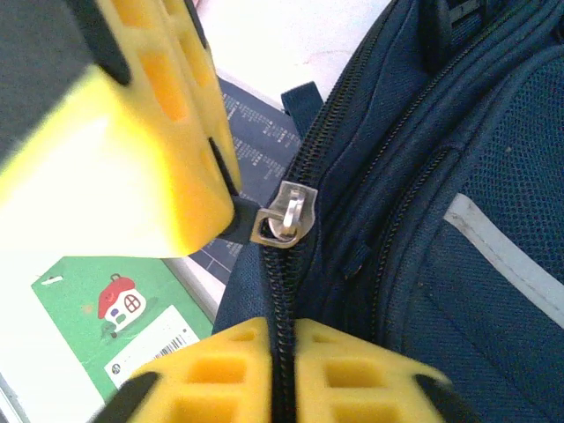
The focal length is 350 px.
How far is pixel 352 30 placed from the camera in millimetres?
291

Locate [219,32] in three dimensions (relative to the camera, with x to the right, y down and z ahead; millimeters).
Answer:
(-54, -162, 310)

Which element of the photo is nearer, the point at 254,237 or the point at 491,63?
the point at 254,237

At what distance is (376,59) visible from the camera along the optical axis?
0.101m

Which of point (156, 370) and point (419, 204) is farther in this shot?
point (419, 204)

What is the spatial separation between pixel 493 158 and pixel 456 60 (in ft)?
0.120

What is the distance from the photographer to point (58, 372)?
0.257m

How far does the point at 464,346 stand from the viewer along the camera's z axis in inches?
3.89

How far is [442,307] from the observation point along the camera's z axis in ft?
0.317

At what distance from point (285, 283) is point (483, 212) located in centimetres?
6.0

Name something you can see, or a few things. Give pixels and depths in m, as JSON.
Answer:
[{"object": "green book", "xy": [115, 318], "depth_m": 0.247}, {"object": "dark blue booklet", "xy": [256, 132], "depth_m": 0.270}, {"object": "metal zipper slider", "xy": [284, 216], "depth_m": 0.078}]

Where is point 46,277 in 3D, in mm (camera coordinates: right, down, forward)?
(-180, 50, 264)

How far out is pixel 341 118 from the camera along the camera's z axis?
93 mm

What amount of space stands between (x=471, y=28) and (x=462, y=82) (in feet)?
0.068

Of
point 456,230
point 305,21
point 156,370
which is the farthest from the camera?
point 305,21

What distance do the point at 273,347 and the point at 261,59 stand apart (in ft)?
0.902

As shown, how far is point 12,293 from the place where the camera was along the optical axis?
0.915 ft

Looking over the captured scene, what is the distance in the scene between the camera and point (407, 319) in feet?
0.311
